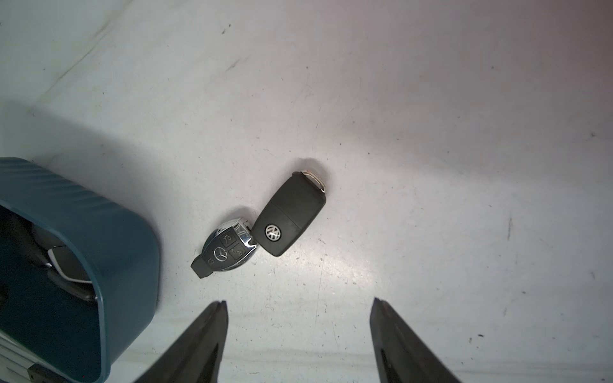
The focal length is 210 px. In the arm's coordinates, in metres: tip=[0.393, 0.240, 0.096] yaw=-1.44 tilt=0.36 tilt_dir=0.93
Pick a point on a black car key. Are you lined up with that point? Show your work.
Black car key: pixel (297, 202)
Going straight down, the gripper lands at: (326, 238)
Gap right in the image ≈ -0.019 m
Gap up in the image ≈ 0.030 m
Image right, in the arm's axes = (cos(yaw), sin(yaw)) = (cos(-1.44), sin(-1.44)) = (0.130, -0.991)
Image up, in the arm's axes = (-sin(yaw), cos(yaw)) = (0.991, 0.130)
Move = gap right * image right + gap up * image up = -0.019 * (0.130, -0.991) + 0.030 * (0.991, 0.130) = (0.027, 0.023) m
Target = tip + move = (0.393, 0.240) + (0.027, 0.023) = (0.420, 0.263) m
Length of the move = sqrt(0.027^2 + 0.023^2) = 0.035 m
Lined up (within 0.02 m)? 0.035 >= 0.02, so no
